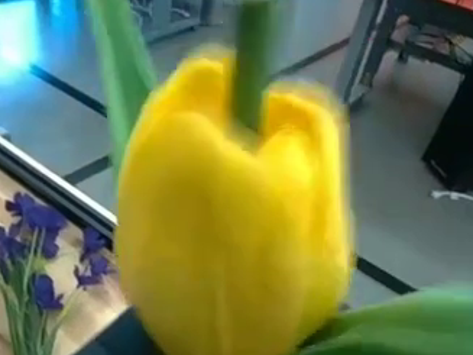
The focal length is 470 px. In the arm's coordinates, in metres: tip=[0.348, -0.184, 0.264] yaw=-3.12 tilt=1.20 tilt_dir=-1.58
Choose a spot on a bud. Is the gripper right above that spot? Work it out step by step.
Bud: at (235, 226)
Going straight down, the gripper lands at: (243, 302)
Error right in the picture ≈ -0.010 m
Error up in the picture ≈ -0.023 m, after correcting for the viewing angle (in raw pixels, the point is above the landing spot)
Picture right, in the arm's axes = (cos(yaw), sin(yaw)) = (cos(-3.12), sin(-3.12)) = (-1.000, -0.022)
Picture up, in the arm's axes = (-sin(yaw), cos(yaw)) = (0.022, -1.000)
Move = error right · picture right + error up · picture up = -0.010 · (-1.000, -0.022) + (-0.023) · (0.022, -1.000) = (0.009, 0.023) m
New position = tip + move = (0.348, -0.184) + (0.009, 0.023) = (0.357, -0.161) m
Length of the move = √(0.009² + 0.023²) = 0.025 m
Lined up (within 0.02 m)? 0.025 ≥ 0.02, so no
